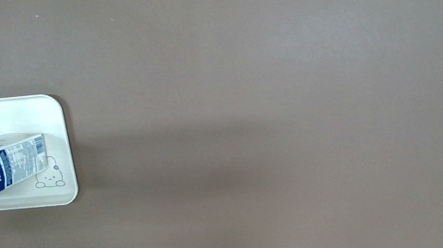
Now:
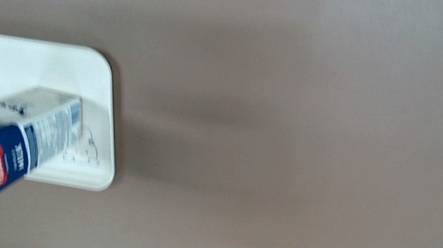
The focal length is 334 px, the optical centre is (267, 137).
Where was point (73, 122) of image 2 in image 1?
[38, 151]
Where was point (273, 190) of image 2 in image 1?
[201, 171]
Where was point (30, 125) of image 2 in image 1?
[3, 151]
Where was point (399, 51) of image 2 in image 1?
[257, 46]
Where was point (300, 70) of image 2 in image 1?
[194, 75]
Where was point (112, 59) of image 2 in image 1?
[61, 99]
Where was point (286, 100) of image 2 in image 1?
[191, 99]
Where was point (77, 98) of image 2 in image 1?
[40, 134]
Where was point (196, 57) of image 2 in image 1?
[120, 84]
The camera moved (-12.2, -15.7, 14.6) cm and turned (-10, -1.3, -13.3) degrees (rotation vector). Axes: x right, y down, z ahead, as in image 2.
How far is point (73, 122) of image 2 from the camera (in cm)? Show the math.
Match in image 1: (38, 151)
Lens distortion: small
With the camera's turn undone = (38, 151) rotated by (10, 1.3, 13.3) degrees = (54, 40)
Parallax in y = 40 − 122 = -82 px
Pixels from centre = 40 − 137 = -97 px
Depth = (focal length × move down − pixels from centre × move ahead) ÷ parallax = (334 × (-15.7) − (-97) × 14.6) ÷ (-82) = (-5243.8 − (-1416.2)) ÷ (-82) = -3827.6 ÷ (-82) = 46.7 cm
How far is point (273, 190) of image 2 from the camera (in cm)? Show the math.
Match in image 1: (201, 171)
Lens distortion: small
With the camera's turn undone = (201, 171) rotated by (10, 1.3, 13.3) degrees = (209, 98)
Parallax in y = 98 − 190 = -92 px
Pixels from centre = 98 − 137 = -39 px
Depth = (focal length × move down − pixels from centre × move ahead) ÷ parallax = (334 × (-15.7) − (-39) × 14.6) ÷ (-92) = (-5243.8 − (-569.4)) ÷ (-92) = -4674.4 ÷ (-92) = 50.8 cm
